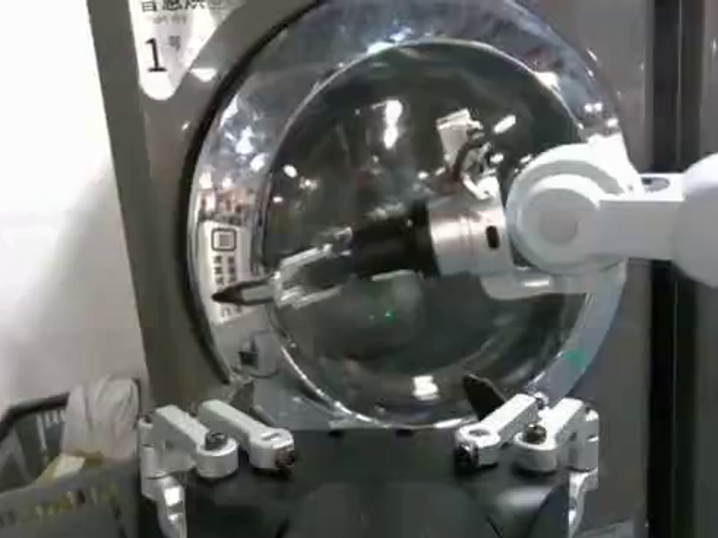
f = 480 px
Query: Please tell me the depth of pixel (x=452, y=32) as seen from the camera. Roughly is fine.
Result: Its depth is about 521 millimeters.
Query: Please give distance of pixel (x=452, y=32) from pixel (x=664, y=57). Roughly is fine.
Result: 351 millimeters
Query: Please report the distance between the lens and pixel (x=367, y=206). Roughly is fine.
Result: Roughly 577 millimeters.
Query: Need the closer of pixel (x=588, y=24) and pixel (x=569, y=183) to the camera.
Result: Pixel (x=569, y=183) is the nearer one.
Query: What's the camera's distance to pixel (x=530, y=380)? Roughly is fine.
Result: 617 millimeters from the camera.
Query: How far from the camera would you say pixel (x=632, y=423) is? Roughly is fine.
Result: 745 millimeters, roughly.
Query: What's the straight distance from pixel (x=367, y=206) over to pixel (x=632, y=423)? Roughly is fine.
Result: My estimate is 534 millimeters.
Query: Tell me how far it is between pixel (x=530, y=380) and pixel (x=588, y=24). Roughly is fine.
Result: ~462 millimeters
